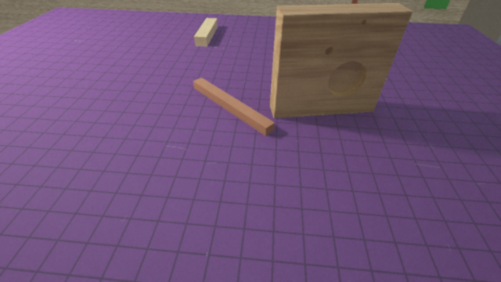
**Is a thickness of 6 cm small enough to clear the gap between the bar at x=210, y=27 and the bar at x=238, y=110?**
Yes

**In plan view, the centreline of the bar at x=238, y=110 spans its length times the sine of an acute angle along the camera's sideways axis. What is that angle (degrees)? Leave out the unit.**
44

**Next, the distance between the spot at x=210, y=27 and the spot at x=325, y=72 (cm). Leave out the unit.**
26

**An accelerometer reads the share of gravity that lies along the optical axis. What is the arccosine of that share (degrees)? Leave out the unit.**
48

